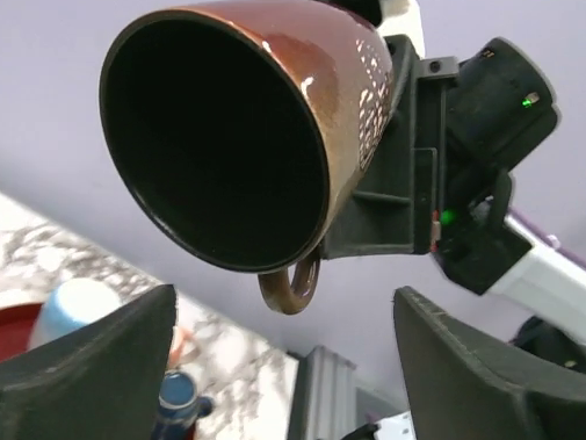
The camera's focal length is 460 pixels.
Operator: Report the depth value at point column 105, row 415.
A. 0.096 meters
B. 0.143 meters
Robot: A
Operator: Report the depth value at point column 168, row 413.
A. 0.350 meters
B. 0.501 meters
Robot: B
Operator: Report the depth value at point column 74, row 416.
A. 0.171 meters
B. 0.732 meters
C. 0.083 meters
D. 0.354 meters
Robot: C
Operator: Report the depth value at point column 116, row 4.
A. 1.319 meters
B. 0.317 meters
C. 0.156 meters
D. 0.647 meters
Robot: D
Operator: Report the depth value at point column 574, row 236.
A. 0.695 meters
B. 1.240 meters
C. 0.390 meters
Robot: A
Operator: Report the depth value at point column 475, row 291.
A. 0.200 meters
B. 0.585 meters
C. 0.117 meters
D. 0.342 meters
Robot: D
